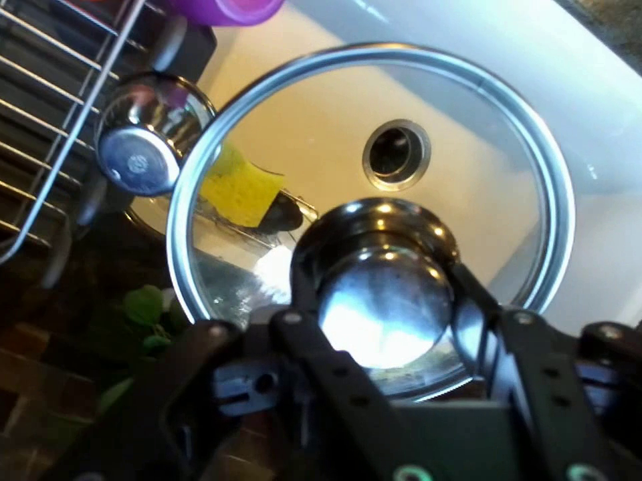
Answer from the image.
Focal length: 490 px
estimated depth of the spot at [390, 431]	7.9 centimetres
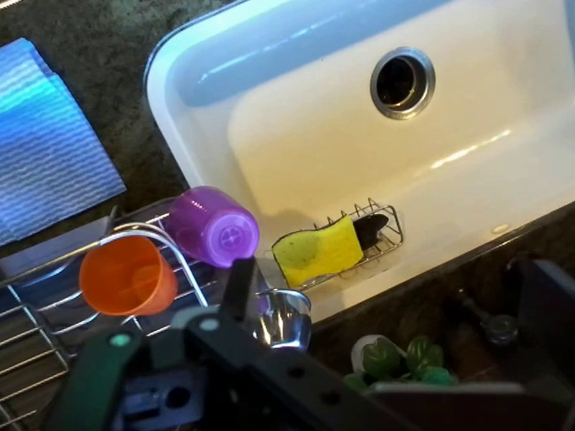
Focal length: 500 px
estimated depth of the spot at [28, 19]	47.4 centimetres
